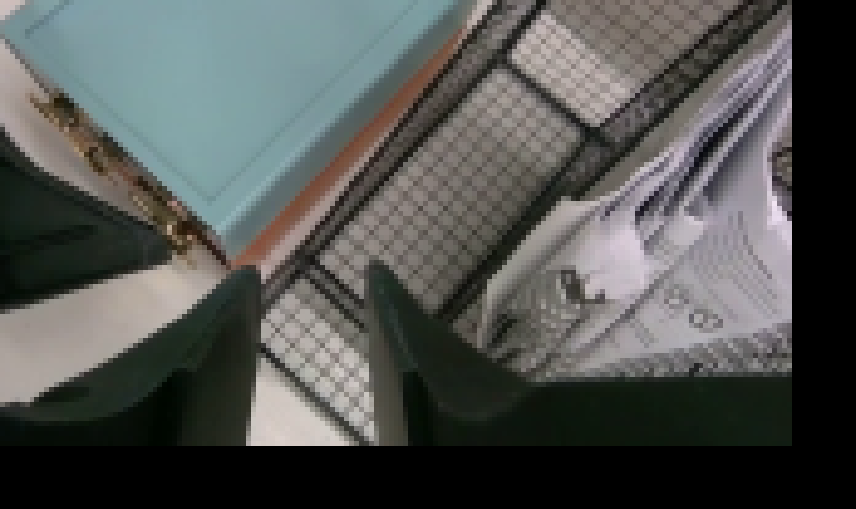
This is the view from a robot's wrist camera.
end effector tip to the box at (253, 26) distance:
20.6 cm.
